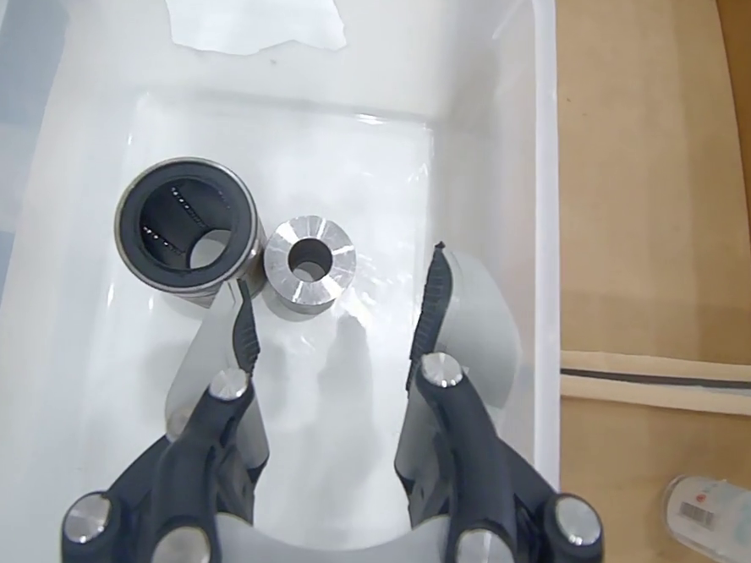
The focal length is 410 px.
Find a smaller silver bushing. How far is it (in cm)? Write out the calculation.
Location: (310, 259)
Edge pixels: (275, 229), (341, 294)
Apparent size = sqrt((341 - 275)**2 + (294 - 229)**2) = 93 px
Real size ~ 3.9 cm
Depth = focal length * real size / apparent size = 410 * 3.9 / 93 = 17.2 cm
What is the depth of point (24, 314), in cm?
18.5
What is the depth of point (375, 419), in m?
0.21
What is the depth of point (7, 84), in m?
0.13
